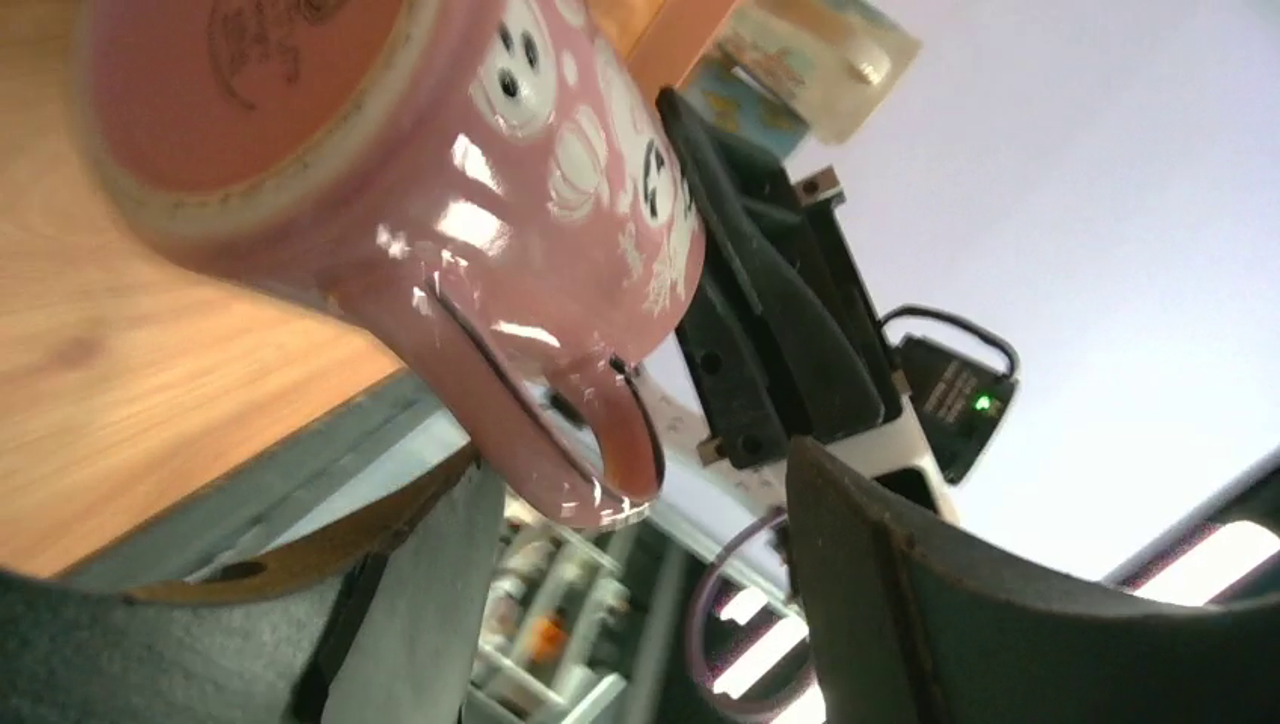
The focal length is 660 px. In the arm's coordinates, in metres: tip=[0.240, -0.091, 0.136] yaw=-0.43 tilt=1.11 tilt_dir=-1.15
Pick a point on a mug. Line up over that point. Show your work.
Mug: at (344, 119)
Going straight down, the gripper lands at: (177, 123)
Gap right in the picture ≈ 0.015 m
Gap up in the picture ≈ 0.074 m
Picture right, in the arm's axes = (cos(yaw), sin(yaw)) = (cos(-0.43), sin(-0.43)) = (0.909, -0.417)
Picture up, in the arm's axes = (-sin(yaw), cos(yaw)) = (0.417, 0.909)
Move = gap right × picture right + gap up × picture up = 0.015 × (0.909, -0.417) + 0.074 × (0.417, 0.909) = (0.044, 0.061) m
New position = tip + move = (0.240, -0.091) + (0.044, 0.061) = (0.284, -0.030) m
Distance to move = √(0.044² + 0.061²) = 0.075 m
Lined up before the move (within 0.02 m)? 0.075 ≥ 0.02, so no
